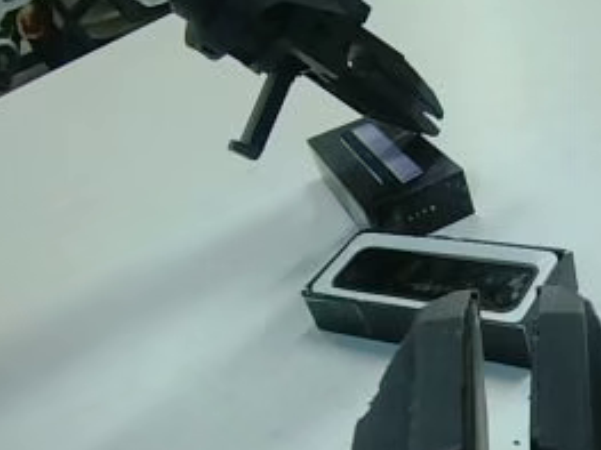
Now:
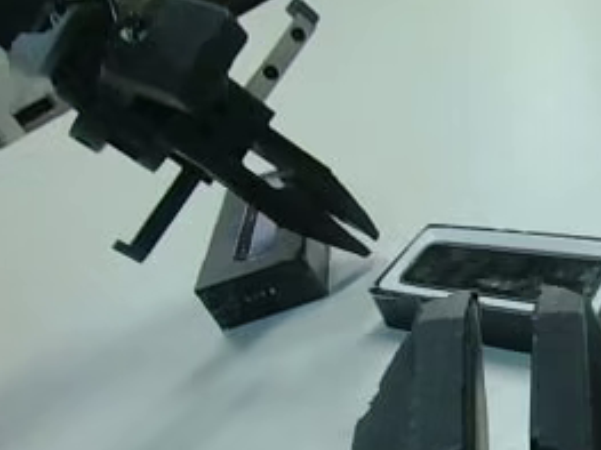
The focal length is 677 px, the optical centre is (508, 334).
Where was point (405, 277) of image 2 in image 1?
[338, 281]
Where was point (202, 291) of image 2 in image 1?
moved
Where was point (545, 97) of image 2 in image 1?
[479, 109]
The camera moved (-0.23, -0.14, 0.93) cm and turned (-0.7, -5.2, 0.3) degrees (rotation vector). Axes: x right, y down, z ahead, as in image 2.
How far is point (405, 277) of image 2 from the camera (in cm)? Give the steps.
Match in image 1: (338, 281)
Lens distortion: small
Without the rotation = (338, 281) rotated by (0.7, 5.2, -0.3) degrees = (402, 274)
Disparity in x = 402 - 405 = -3 px, too small to triangulate
Depth ≈ 27.7 cm
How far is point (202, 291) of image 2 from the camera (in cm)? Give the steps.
Match in image 1: it moved, so can't triangulate
Depth ≈ 31.6 cm
